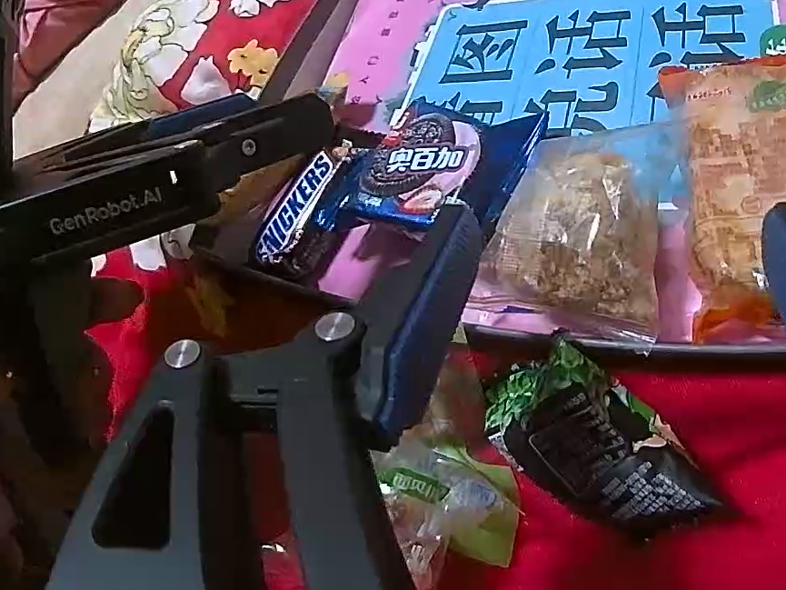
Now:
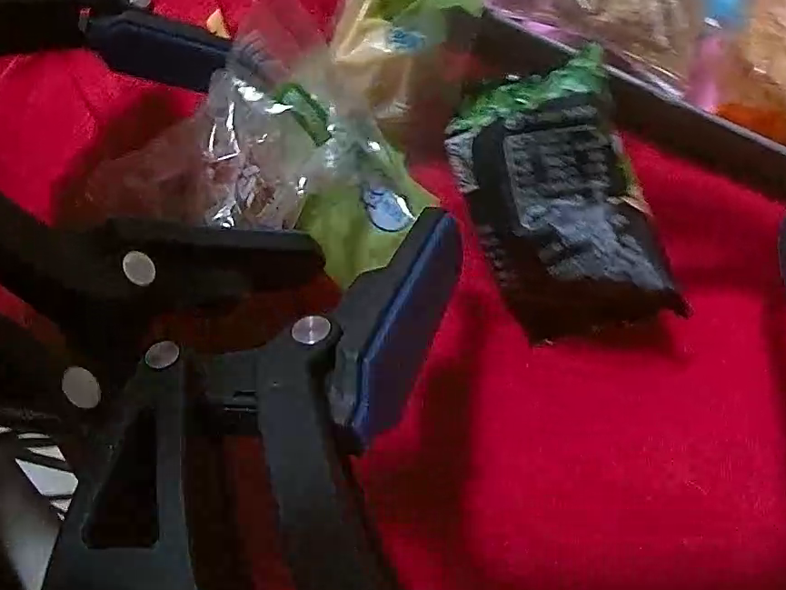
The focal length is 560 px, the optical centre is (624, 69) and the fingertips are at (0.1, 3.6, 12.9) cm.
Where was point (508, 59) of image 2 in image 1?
[504, 353]
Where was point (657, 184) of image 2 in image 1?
[674, 404]
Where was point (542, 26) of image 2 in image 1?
[515, 318]
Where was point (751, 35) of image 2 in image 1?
[702, 239]
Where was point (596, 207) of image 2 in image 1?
[622, 462]
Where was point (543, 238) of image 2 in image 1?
[594, 499]
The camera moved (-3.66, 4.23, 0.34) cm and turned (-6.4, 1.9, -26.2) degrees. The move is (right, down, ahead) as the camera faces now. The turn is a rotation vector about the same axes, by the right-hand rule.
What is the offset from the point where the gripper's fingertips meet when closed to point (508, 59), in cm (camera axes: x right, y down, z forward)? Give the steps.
Match in image 1: (504, 353)
Lens distortion: too large to triangulate
Estimated depth: about 14.1 cm
Right of the camera = (x - centre x) * depth / focal length = (508 - 624) * 14.1 / 560 = -2.9 cm
Down from the camera = (y - centre y) * depth / focal length = (59 - 69) * 14.1 / 560 = -0.3 cm
Offset = (right, down, depth) - fingertips = (-2.9, -0.3, 14.1) - (0.1, 3.6, 12.9) = (-3.0, -3.9, 1.2) cm
Between the fingers? no
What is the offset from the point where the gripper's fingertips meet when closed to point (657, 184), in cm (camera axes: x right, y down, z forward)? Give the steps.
Match in image 1: (674, 404)
Lens distortion: too large to triangulate
Estimated depth: about 13.5 cm
Right of the camera = (x - centre x) * depth / focal length = (657 - 624) * 13.5 / 560 = 0.8 cm
Down from the camera = (y - centre y) * depth / focal length = (184 - 69) * 13.5 / 560 = 2.8 cm
Offset = (right, down, depth) - fingertips = (0.8, 2.8, 13.5) - (0.1, 3.6, 12.9) = (0.7, -0.8, 0.6) cm
Between the fingers? maybe
